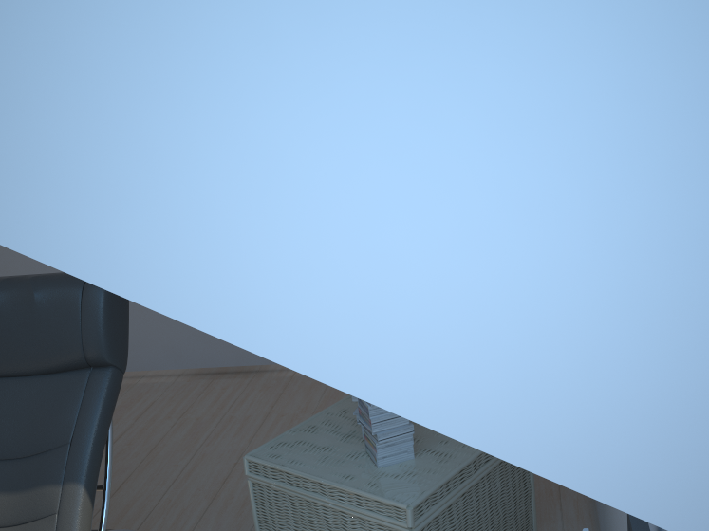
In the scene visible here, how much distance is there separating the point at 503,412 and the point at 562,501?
10.3 ft

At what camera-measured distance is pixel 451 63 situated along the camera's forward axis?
36 centimetres

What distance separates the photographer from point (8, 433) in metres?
2.59

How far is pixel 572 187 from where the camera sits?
0.37 metres

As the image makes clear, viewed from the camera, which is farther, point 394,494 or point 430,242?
point 394,494

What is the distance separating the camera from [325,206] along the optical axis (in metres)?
0.39

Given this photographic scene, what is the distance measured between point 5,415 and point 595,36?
2.61 meters

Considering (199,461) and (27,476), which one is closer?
(27,476)

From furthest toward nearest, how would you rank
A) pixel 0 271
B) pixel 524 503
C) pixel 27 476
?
pixel 0 271, pixel 524 503, pixel 27 476

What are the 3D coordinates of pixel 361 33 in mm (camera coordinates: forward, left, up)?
(367, -3, 100)

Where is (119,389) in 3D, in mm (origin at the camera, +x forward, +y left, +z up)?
(2613, 718, -380)

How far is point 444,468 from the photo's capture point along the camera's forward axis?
8.78 feet

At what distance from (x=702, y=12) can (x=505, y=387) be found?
7.3 inches

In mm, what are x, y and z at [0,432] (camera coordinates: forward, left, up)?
(2598, 1067, -507)

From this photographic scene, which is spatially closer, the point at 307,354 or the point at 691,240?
the point at 691,240

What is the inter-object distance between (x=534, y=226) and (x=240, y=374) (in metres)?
4.93

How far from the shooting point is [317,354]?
410mm

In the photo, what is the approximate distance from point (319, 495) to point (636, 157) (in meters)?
2.52

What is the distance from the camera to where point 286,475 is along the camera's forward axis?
2832 mm

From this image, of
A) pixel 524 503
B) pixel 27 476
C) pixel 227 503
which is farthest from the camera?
pixel 227 503

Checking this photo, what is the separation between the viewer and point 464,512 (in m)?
2.72

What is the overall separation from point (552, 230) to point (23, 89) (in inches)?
9.9

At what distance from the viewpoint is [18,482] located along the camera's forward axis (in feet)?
8.24
